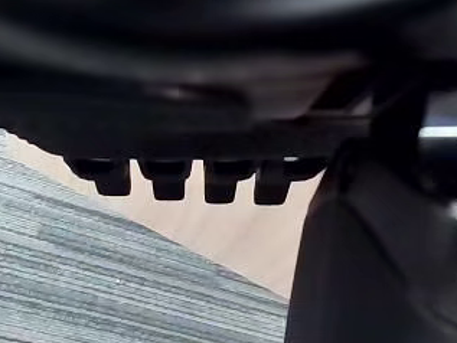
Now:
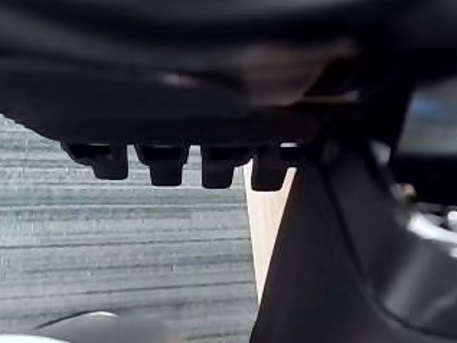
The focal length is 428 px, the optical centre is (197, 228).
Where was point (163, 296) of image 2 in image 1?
out of view
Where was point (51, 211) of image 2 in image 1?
[89, 317]
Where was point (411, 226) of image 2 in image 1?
moved
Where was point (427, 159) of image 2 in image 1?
moved
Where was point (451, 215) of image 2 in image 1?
moved
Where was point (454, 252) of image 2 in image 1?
moved
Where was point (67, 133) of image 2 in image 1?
on the gripper
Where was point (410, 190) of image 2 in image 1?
moved
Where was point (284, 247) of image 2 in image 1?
on the gripper
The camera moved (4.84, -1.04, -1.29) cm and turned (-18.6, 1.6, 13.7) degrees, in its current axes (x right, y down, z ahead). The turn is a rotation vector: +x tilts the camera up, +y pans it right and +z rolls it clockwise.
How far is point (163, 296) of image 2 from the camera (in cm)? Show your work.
Match in image 1: out of view, so can't triangulate
Depth ≈ 57.2 cm
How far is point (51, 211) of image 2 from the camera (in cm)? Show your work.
Match in image 1: (89, 317)
Lens distortion: small
Without the rotation = (89, 317) rotated by (18.6, -1.6, -13.7) degrees = (86, 202)
Shift in x = 86 - 51 = 35 px
Pixels from centre = 86 - 197 = -111 px
Depth = (focal length · move right - pixels from centre · move ahead) / shift = (428 · 4.84 - (-111) · (-1.29)) / 35 = (2071.52 - 143.19) / 35 = 1928.33 / 35 = 55.1 cm
